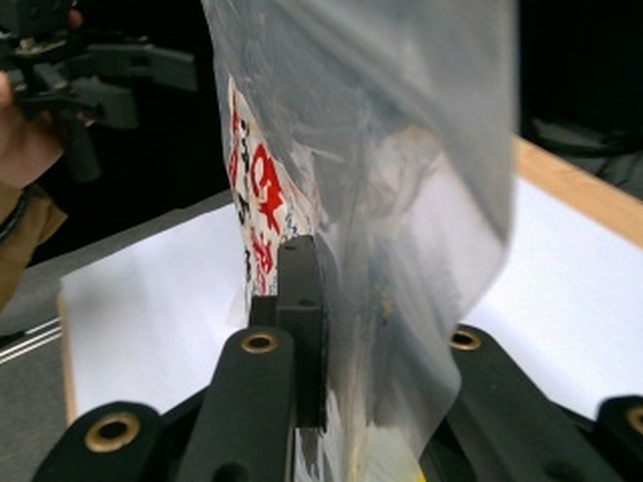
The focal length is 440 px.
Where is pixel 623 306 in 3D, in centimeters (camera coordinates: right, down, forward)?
(24.5, 5.3, 36.9)

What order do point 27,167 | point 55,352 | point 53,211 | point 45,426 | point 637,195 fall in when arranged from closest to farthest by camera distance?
point 27,167 → point 53,211 → point 45,426 → point 55,352 → point 637,195

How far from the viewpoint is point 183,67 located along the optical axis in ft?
0.997

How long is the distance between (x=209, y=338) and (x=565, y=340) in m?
0.299

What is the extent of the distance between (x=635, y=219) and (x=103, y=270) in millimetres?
561

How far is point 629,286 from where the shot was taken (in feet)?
1.252

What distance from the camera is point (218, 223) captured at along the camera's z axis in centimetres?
51.1

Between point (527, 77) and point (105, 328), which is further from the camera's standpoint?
point (527, 77)

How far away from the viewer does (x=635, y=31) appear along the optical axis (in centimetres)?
129.7

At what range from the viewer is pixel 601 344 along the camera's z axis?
34.9 cm

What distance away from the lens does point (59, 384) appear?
1195 mm

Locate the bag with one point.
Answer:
(372,151)

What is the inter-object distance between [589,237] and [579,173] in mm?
127

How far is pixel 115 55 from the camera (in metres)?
0.306

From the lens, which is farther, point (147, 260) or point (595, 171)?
point (595, 171)

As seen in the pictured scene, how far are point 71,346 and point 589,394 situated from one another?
44.8 centimetres

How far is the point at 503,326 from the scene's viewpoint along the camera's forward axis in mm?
370

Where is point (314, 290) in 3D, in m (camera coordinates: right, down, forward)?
(-0.001, 0.009, 0.083)
